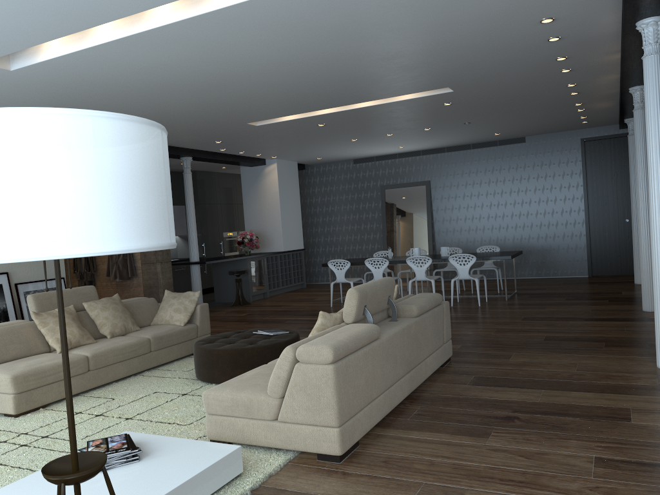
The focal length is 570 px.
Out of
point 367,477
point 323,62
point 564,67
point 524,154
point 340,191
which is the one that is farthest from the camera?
point 340,191

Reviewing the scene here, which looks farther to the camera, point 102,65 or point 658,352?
point 102,65

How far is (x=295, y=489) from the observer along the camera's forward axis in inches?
121

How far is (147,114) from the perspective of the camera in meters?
7.29

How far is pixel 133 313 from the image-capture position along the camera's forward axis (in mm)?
6594

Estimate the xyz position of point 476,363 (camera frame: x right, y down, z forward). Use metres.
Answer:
(1.39, 1.10, 5.41)

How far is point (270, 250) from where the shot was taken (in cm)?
1291

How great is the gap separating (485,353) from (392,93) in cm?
337

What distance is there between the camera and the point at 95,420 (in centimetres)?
445

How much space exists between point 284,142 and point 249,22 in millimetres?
6081

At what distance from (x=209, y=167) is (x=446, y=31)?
9198mm

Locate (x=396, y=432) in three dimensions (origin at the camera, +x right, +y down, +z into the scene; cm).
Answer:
(44, 123, 379)

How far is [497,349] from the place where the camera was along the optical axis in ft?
19.4

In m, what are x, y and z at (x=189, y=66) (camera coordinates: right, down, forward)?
(-1.32, -1.70, 5.37)

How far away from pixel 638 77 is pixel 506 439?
5254 millimetres

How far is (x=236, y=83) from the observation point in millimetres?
6109

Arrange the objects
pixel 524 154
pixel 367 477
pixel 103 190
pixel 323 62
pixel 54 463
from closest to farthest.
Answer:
pixel 103 190 < pixel 54 463 < pixel 367 477 < pixel 323 62 < pixel 524 154

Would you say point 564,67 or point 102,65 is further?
point 564,67

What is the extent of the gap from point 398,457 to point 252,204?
10.1 metres

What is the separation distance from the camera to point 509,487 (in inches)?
114

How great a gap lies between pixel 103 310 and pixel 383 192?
27.8 ft

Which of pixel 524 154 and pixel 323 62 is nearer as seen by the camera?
pixel 323 62

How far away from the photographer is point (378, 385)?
387 centimetres
